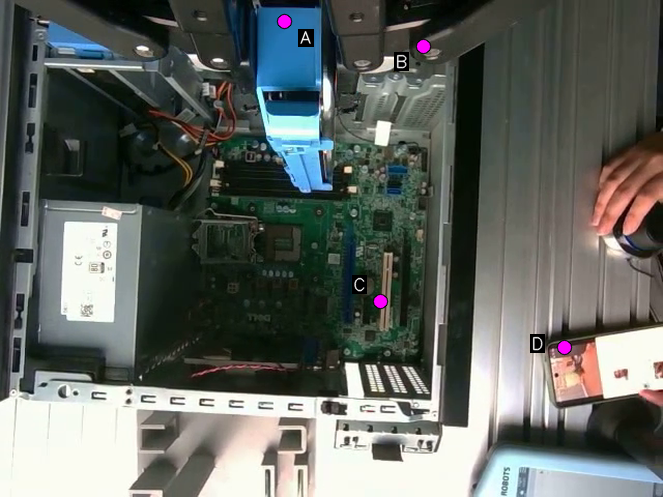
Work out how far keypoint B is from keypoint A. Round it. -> Approx. 2 inches
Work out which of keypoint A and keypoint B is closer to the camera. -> Keypoint B
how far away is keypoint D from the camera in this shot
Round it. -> Approx. 18 inches
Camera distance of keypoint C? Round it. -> Approx. 18 inches
